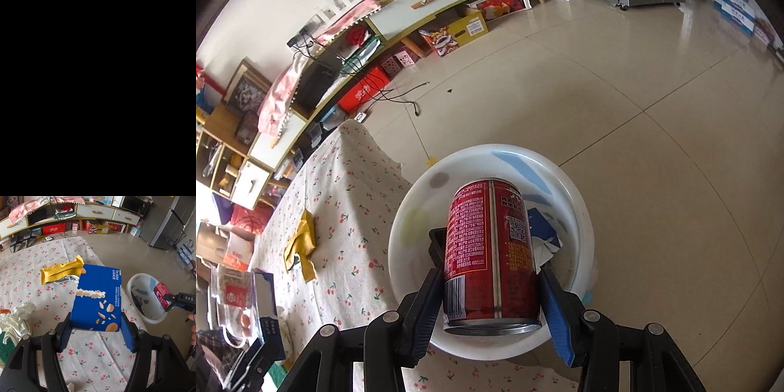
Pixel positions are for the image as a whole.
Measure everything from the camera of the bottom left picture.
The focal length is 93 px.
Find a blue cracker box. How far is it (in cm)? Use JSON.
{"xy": [98, 298], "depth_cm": 11.1}
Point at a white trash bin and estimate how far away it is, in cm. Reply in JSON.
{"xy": [131, 283], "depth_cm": 28.5}
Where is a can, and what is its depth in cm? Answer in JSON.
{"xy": [162, 296], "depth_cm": 21.9}
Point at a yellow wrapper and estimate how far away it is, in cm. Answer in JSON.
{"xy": [61, 271], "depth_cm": 20.9}
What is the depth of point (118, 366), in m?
0.141
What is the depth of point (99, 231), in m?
0.993
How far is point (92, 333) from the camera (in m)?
0.172
